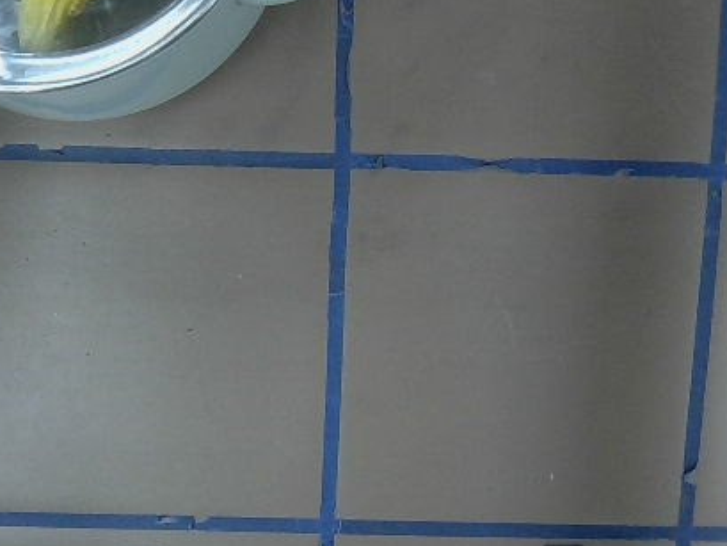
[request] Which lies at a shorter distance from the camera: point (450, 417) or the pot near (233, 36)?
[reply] pot near (233, 36)
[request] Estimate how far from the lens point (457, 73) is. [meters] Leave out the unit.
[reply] 0.516
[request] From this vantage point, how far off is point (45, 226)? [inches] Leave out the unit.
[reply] 19.8
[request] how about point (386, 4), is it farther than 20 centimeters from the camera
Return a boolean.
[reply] true
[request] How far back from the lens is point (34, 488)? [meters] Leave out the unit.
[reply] 0.519
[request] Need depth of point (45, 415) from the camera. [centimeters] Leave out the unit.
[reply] 51.4
